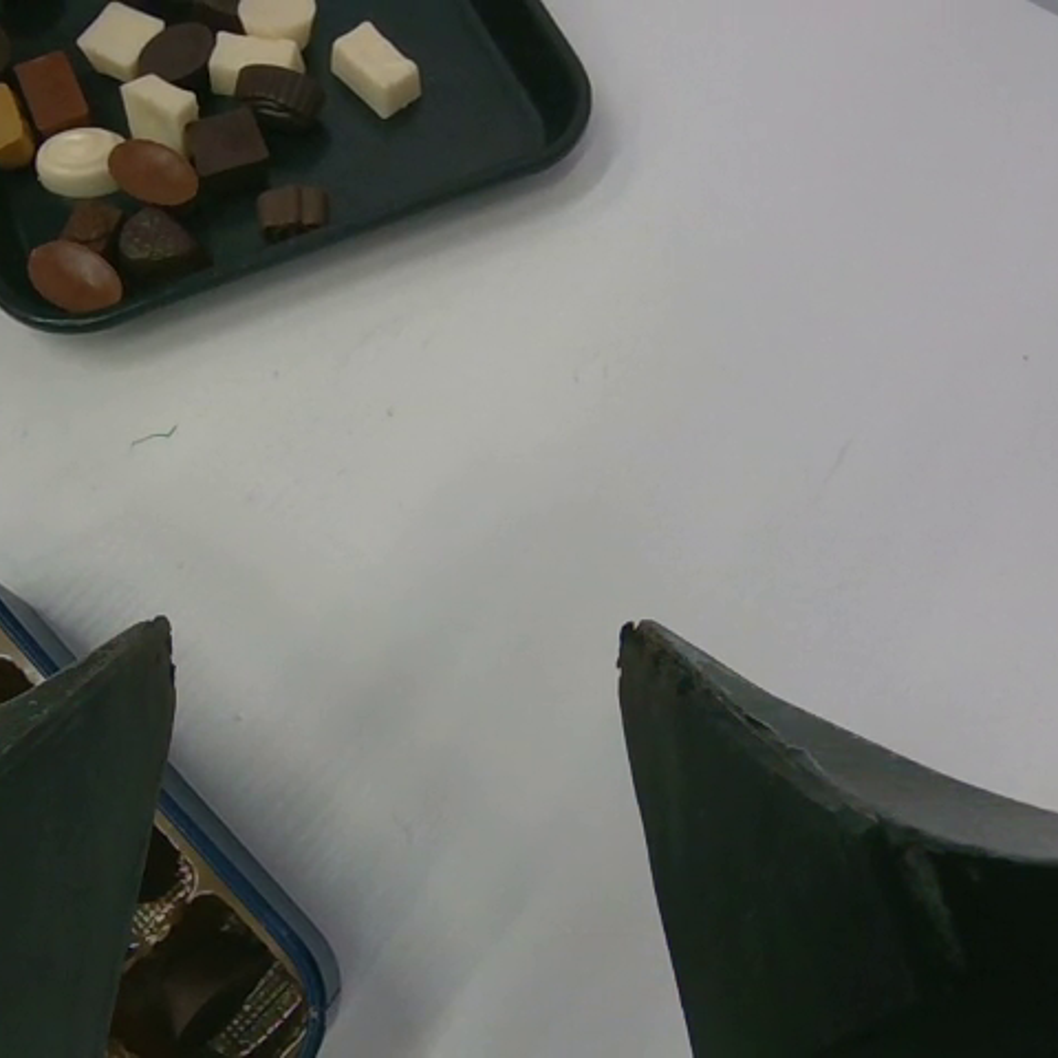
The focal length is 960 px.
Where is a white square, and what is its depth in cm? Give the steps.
Location: (157, 104)
Edge pixels: (122, 98), (191, 123)
Apparent size = √((191 - 122)² + (123 - 98)²) = 73 px
Actual size ≈ 3.0 cm
Distance from the camera = focal length · actual size / apparent size = 960 · 3.0 / 73 = 39.5 cm
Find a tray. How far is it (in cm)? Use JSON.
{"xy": [494, 120], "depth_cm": 38.8}
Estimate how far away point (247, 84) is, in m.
0.370
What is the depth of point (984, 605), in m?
0.319
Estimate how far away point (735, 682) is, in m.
0.113
